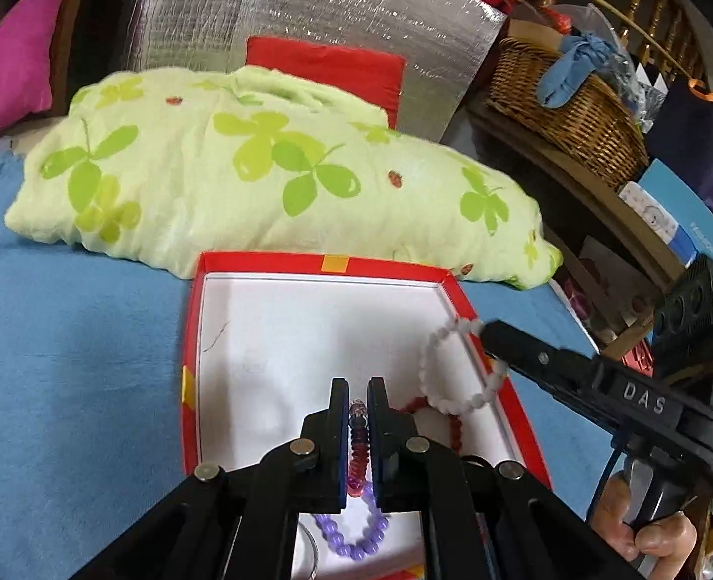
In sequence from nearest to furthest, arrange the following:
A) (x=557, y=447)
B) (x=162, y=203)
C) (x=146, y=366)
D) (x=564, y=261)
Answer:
(x=146, y=366)
(x=162, y=203)
(x=557, y=447)
(x=564, y=261)

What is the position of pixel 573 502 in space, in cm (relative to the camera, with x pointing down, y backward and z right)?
(22.5, -20.5, 23.9)

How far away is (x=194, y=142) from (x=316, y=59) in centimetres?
57.4

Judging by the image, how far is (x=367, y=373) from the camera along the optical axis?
242mm

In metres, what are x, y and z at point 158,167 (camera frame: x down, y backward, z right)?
(-0.109, -0.207, -0.169)

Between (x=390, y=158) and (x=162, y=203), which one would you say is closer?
(x=162, y=203)

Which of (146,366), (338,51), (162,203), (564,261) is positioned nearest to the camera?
(146,366)

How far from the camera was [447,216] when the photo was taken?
0.329 metres

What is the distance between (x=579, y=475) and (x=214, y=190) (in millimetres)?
487

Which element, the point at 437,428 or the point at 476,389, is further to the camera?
the point at 476,389

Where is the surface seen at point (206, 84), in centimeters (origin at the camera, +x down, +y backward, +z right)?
(-26.8, -29.1, -18.9)

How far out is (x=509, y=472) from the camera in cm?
6.0

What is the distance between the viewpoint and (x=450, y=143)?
3.057 ft

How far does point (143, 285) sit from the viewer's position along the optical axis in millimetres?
230

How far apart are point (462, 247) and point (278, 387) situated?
257mm

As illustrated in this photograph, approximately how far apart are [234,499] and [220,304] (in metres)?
0.203

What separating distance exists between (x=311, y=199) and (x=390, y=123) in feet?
1.950

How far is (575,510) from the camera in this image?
19.8 centimetres

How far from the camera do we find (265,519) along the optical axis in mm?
50

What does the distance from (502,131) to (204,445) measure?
939 mm

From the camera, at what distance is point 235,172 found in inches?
9.40

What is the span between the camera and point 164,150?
0.209 meters

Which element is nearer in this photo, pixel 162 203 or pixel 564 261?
pixel 162 203
